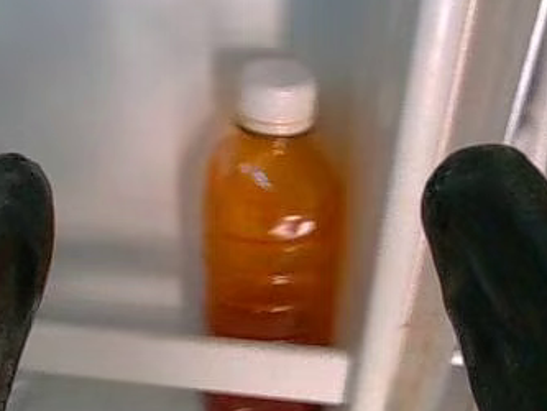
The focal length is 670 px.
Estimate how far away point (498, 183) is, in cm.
8.7
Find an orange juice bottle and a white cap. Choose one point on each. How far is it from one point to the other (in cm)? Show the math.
Orange juice bottle: pixel (275, 194), depth: about 24.3 cm
White cap: pixel (278, 87), depth: about 23.7 cm
Difference across the image: about 3.8 cm
Depth difference = 24.3 - 23.7 = 0.6 cm
Straight-line distance = sqrt(difference across the image^2 + depth difference^2) = sqrt(3.8^2 + 0.6^2) = 3.8 cm
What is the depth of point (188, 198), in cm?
28.0
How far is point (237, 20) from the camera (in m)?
0.238
